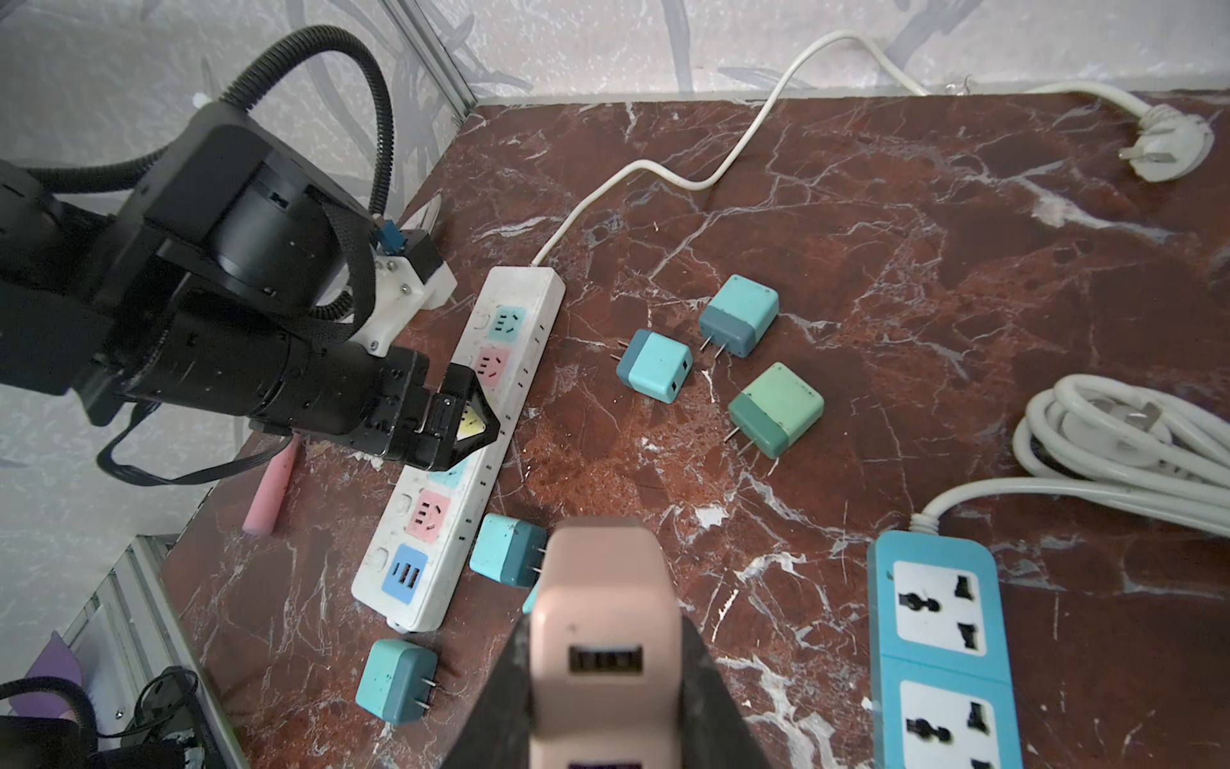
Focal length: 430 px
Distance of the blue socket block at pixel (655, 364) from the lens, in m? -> It's roughly 0.325 meters from the lens.
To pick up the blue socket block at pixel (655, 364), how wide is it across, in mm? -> About 51 millimeters.
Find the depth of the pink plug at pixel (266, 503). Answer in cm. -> That's 45.0 centimeters.
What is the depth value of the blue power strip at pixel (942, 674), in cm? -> Somewhere near 19.8 centimeters.
